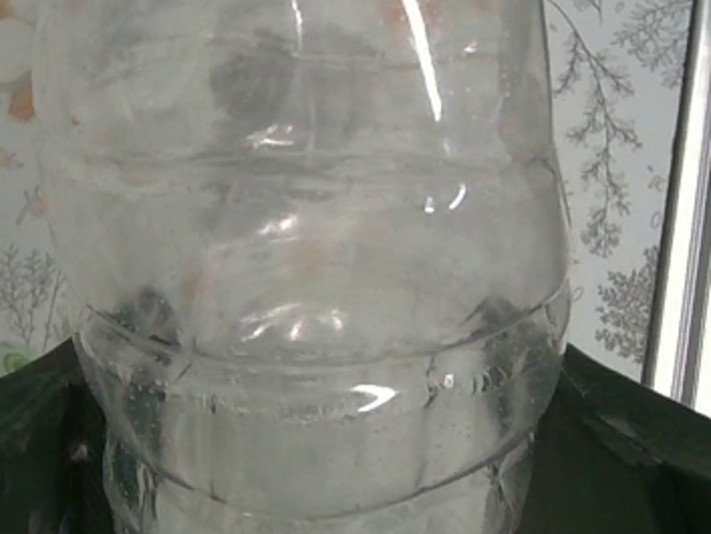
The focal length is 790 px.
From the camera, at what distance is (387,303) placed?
71 mm

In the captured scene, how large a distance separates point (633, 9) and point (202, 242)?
37.2 centimetres

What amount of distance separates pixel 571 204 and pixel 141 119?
332mm

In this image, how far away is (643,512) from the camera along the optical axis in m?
0.074

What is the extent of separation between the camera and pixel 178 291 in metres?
0.070

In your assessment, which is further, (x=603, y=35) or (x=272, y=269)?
(x=603, y=35)

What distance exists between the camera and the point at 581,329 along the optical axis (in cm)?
37.2

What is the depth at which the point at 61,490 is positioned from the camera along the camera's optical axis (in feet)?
0.311

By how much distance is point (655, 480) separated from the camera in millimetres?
72

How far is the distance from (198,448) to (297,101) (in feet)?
0.110

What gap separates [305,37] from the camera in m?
0.069

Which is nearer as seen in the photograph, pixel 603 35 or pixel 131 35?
pixel 131 35

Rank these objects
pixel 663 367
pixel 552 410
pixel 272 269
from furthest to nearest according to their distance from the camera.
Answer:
pixel 663 367
pixel 552 410
pixel 272 269

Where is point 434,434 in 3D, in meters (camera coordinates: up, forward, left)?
(-0.016, 0.077, -0.007)

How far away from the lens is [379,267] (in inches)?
2.78

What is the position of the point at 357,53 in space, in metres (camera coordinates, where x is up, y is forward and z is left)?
(0.019, 0.070, 0.000)
